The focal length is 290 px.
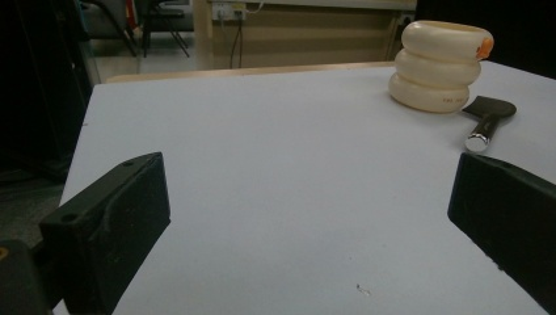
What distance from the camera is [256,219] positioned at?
0.189 m

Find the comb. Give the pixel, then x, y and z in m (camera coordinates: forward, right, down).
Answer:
(487, 117), at (0.337, 0.249, -0.048)

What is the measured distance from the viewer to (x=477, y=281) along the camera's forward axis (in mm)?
161

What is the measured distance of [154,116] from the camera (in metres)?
0.300

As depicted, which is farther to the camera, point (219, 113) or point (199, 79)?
point (199, 79)

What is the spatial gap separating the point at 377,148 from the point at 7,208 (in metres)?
1.325

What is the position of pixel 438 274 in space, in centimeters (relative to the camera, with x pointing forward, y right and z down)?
(16.3, 9.3, 6.7)

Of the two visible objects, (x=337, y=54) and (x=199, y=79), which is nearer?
(x=199, y=79)

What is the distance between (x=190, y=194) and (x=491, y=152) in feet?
0.983

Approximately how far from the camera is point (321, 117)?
1.094 feet

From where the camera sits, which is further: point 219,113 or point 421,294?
point 219,113

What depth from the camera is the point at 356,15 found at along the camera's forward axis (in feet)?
5.242

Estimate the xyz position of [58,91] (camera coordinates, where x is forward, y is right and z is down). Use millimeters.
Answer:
(1126, -877, -266)

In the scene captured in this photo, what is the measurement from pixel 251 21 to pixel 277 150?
1.429 metres

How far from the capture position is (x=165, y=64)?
2726mm

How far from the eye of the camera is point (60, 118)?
113.1 cm

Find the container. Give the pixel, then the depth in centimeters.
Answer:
(441, 67), 33.9 centimeters

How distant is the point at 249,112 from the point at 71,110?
1199mm

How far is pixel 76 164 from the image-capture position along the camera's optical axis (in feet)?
0.735
